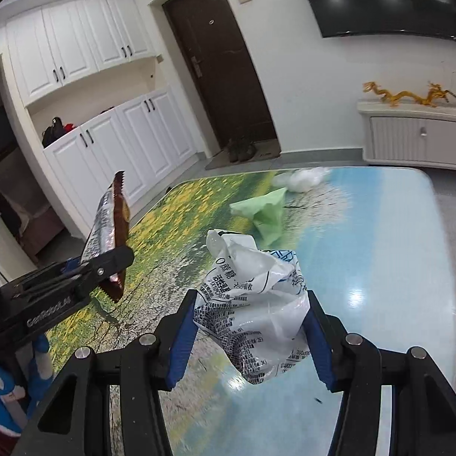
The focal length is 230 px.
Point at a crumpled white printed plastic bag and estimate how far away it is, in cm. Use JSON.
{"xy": [257, 302], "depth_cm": 9.8}
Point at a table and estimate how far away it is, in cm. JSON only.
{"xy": [384, 246], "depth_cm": 22.5}
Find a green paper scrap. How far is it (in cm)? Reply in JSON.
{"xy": [265, 212], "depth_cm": 29.0}
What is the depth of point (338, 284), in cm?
21.2
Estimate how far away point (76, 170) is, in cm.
128.7
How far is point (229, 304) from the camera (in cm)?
9.8
